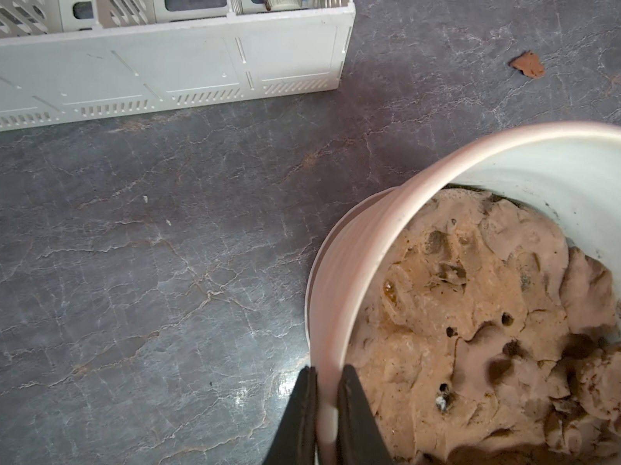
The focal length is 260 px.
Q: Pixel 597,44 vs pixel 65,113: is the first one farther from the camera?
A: Yes.
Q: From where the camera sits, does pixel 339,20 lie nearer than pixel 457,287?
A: No.
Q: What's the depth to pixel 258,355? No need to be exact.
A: That's 250 mm.
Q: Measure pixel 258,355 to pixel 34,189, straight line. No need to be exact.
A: Around 244 mm, point to point.
